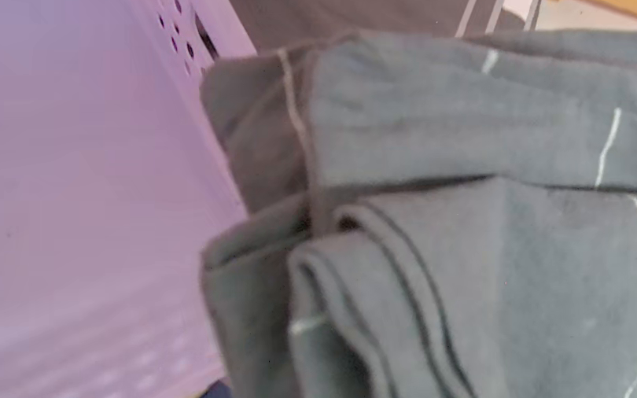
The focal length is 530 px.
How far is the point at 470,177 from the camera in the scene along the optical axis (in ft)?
0.28

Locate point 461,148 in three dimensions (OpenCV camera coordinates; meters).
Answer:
(0.023, -0.008, 0.084)

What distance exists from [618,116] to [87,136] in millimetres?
295

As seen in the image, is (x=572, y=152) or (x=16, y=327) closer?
(x=572, y=152)

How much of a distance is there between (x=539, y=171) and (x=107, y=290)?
0.26m

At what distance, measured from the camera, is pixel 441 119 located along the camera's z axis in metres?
0.08

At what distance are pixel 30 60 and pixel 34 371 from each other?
153mm

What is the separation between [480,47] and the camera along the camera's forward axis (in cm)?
9.0

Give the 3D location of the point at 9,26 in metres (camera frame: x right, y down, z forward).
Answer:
(-0.150, -0.081, 0.349)

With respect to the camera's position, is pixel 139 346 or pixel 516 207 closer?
pixel 516 207

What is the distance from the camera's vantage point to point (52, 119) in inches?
13.13

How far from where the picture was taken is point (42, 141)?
1.078 feet

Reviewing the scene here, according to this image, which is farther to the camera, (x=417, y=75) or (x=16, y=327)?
(x=16, y=327)

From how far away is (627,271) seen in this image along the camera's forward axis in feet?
0.31

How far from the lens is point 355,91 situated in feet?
0.28

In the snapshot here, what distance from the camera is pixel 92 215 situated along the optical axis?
12.54 inches

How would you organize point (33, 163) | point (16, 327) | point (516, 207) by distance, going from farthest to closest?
1. point (33, 163)
2. point (16, 327)
3. point (516, 207)

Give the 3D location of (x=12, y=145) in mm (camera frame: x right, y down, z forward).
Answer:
(-142, -21, 324)

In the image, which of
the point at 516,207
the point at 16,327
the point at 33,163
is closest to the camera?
the point at 516,207

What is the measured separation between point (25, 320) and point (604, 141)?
0.28 m

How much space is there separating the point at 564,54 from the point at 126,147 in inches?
10.84

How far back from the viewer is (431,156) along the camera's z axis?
0.08 m
